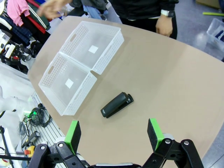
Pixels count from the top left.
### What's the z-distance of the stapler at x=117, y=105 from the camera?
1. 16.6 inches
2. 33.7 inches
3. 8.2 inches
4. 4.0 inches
1. 16.6 inches

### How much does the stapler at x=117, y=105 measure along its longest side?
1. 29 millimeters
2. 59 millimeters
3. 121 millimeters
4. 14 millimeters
3. 121 millimeters

